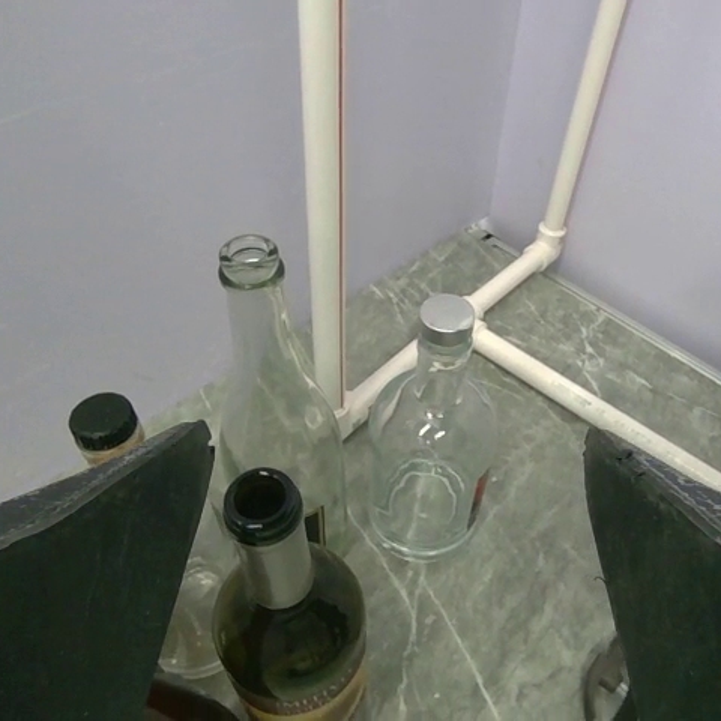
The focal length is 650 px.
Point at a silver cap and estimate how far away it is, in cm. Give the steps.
Pixel: (448, 316)
Opposite edges: (421, 320), (475, 320)
Span in pixels = 475 - 421 = 54 px
Actual span ≈ 3.1 cm
Distance from the camera = focal length × actual span / span in pixels = 650 × 3.1 / 54 = 37.3 cm
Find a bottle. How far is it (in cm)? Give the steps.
Pixel: (289, 624)
Opposite edges: (220, 594), (361, 594)
Span in pixels = 361 - 220 = 141 px
Actual span ≈ 6.7 cm
Distance from the camera = focal length × actual span / span in pixels = 650 × 6.7 / 141 = 30.9 cm
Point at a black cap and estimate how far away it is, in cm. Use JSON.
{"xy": [102, 416], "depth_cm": 30.0}
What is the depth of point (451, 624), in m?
0.50
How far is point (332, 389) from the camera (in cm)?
53.7
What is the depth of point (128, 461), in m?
0.11
